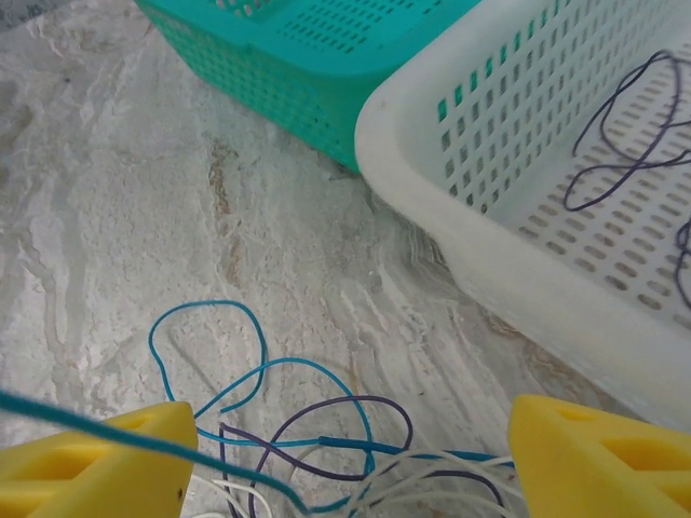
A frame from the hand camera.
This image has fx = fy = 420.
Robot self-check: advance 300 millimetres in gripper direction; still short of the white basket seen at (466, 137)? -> Nope.
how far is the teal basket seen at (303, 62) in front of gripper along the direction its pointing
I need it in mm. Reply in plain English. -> Only counting the approach direction, the teal basket seen at (303, 62) is forward of the fingertip plane by 107 millimetres.
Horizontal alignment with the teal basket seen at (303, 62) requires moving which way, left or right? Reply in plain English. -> From the hand's current position, the teal basket seen at (303, 62) is to the left.
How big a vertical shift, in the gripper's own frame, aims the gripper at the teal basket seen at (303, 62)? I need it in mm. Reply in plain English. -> In tool coordinates, the vertical delta from the gripper's pointing axis to the teal basket seen at (303, 62) is 72 millimetres up.
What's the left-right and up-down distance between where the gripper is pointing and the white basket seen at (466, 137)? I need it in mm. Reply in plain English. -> The horizontal and vertical correction to target the white basket seen at (466, 137) is 50 millimetres to the right and 43 millimetres up.
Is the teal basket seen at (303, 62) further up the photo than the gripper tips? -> Yep.
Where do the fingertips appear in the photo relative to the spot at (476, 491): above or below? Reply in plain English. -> In the photo, the fingertips are above the spot at (476, 491).
